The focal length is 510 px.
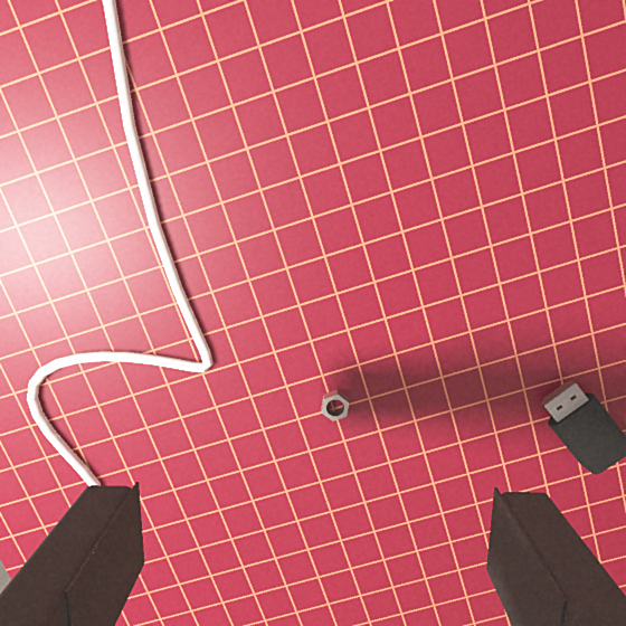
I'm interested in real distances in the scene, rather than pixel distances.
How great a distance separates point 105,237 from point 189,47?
0.231 ft

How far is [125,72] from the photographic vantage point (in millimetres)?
165

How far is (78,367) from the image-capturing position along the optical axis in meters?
0.192

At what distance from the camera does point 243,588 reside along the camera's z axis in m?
0.217

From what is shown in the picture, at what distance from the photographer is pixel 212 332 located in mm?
189

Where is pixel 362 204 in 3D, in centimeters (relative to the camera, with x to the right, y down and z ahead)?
(1.7, -3.8, 17.7)

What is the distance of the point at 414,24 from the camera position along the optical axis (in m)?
0.164

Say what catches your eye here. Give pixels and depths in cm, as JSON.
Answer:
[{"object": "nut", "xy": [339, 413], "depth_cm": 19.3}, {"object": "plug", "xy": [585, 427], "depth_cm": 19.0}]

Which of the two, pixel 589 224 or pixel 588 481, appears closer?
pixel 589 224

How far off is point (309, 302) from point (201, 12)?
0.334ft

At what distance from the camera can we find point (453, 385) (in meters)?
0.194

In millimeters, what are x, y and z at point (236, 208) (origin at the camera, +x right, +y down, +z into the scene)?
(-27, -37, 178)

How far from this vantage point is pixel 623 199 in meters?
0.177

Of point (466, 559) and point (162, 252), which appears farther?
point (466, 559)

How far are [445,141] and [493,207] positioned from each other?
1.13 inches

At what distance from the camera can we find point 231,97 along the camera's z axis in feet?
0.555

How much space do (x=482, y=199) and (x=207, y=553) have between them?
17.9cm

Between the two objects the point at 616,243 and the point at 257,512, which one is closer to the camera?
the point at 616,243
